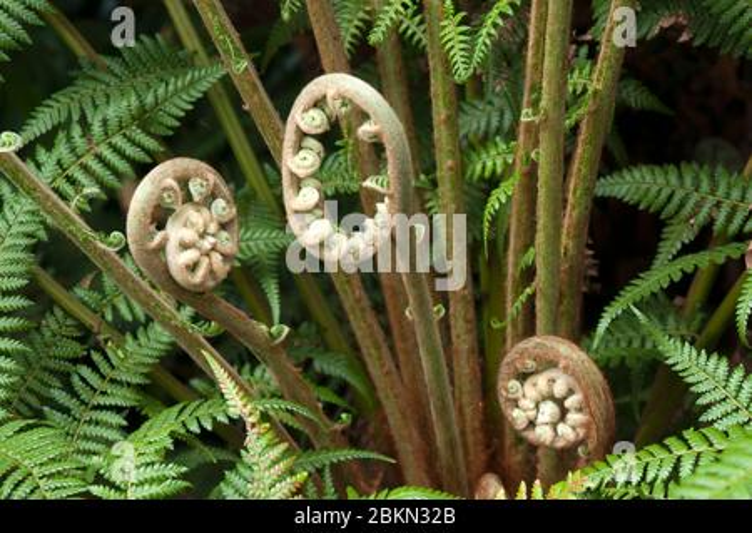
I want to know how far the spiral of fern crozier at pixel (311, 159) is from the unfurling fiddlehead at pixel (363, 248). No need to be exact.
~5 centimetres
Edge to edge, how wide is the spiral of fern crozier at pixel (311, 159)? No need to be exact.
~6 centimetres
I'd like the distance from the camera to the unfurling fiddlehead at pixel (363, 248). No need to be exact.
~85 centimetres
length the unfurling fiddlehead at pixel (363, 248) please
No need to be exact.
~21 centimetres
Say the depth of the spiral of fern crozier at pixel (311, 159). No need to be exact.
~85 centimetres
